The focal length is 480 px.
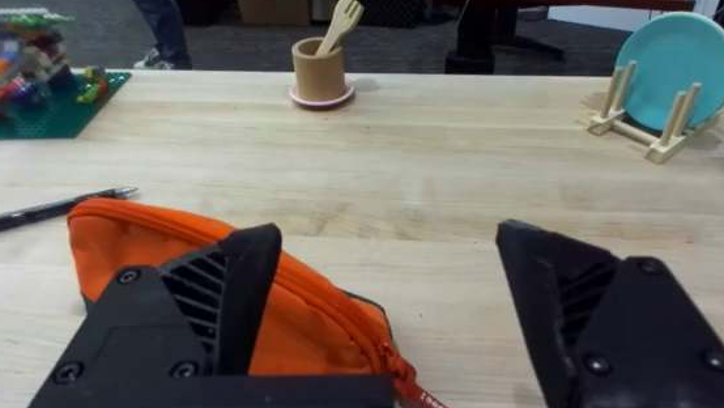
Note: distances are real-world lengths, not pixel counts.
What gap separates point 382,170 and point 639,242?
0.24 m

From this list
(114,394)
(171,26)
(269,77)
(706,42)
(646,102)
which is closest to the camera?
(114,394)

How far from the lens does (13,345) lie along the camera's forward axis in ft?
1.13

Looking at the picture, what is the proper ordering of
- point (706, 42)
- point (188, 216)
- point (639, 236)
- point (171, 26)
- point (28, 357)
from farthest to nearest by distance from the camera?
point (171, 26), point (706, 42), point (639, 236), point (28, 357), point (188, 216)

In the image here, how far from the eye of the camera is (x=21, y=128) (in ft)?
1.86

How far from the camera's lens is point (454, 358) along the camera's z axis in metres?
0.32

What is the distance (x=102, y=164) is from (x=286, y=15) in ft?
9.57

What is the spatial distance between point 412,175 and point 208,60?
2671mm

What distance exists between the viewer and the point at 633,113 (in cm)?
50.1

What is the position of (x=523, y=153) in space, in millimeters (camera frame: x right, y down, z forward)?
(167, -52, 486)

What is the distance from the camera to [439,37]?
293.3 cm

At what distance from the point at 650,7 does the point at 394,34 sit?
201.4cm

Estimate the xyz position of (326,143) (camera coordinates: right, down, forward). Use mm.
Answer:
(-38, -66, 519)

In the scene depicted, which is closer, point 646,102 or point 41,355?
point 41,355

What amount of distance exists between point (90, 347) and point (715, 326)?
37.5 cm

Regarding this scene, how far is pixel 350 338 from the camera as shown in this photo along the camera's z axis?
0.871 ft

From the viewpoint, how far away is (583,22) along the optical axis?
9.715 ft

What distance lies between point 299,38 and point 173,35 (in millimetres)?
808

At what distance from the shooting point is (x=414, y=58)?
8.905 feet

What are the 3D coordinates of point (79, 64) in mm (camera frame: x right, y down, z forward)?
(-1676, -828, 2914)

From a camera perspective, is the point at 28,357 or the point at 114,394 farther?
the point at 28,357

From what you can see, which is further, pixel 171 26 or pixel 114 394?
pixel 171 26

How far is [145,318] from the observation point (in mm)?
128
